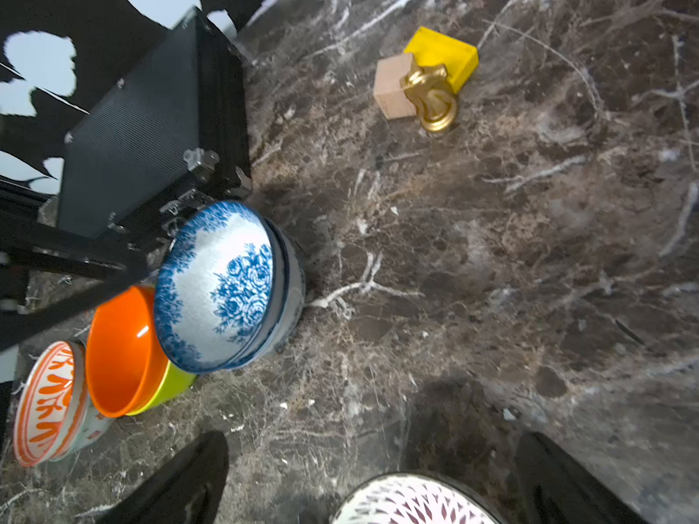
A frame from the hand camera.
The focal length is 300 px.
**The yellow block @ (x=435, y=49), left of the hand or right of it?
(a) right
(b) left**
(a) right

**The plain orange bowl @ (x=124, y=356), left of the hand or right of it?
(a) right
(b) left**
(b) left

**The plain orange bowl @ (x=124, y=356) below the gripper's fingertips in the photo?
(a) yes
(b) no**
(b) no

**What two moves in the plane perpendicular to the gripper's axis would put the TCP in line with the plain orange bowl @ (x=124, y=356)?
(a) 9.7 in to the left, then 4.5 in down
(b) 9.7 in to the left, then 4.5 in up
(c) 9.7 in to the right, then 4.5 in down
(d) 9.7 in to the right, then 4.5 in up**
(a) 9.7 in to the left, then 4.5 in down

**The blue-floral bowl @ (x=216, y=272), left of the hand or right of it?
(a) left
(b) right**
(a) left

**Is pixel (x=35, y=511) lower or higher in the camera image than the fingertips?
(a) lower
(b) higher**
(a) lower

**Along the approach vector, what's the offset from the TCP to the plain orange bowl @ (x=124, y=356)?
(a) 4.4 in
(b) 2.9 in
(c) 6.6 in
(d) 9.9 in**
(c) 6.6 in

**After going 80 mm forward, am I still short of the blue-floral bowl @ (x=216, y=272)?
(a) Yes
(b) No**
(a) Yes

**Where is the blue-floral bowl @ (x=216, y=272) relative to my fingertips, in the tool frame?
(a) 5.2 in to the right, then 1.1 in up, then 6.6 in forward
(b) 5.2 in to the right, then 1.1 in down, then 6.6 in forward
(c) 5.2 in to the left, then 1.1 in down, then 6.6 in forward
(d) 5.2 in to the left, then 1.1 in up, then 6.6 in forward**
(c) 5.2 in to the left, then 1.1 in down, then 6.6 in forward

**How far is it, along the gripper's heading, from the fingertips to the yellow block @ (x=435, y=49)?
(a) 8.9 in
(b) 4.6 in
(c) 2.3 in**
(a) 8.9 in

